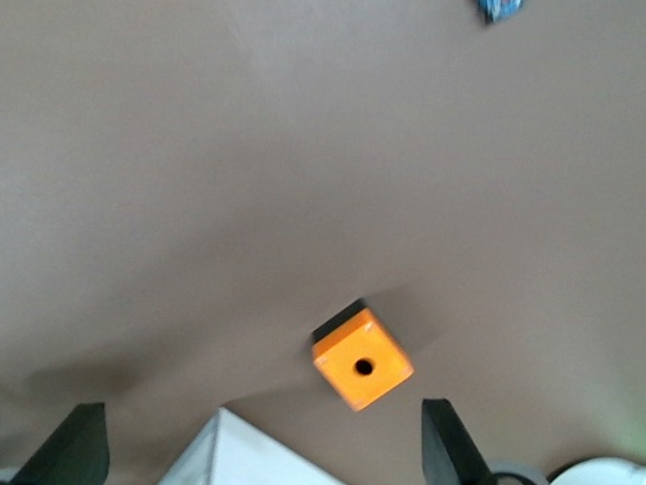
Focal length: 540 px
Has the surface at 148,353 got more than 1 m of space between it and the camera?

Nope.

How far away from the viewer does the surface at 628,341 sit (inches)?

25.4 in.

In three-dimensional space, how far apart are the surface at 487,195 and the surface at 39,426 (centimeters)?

57.8 cm.

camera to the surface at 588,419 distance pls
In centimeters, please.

67.6 cm.

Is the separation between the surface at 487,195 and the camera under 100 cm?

Yep.

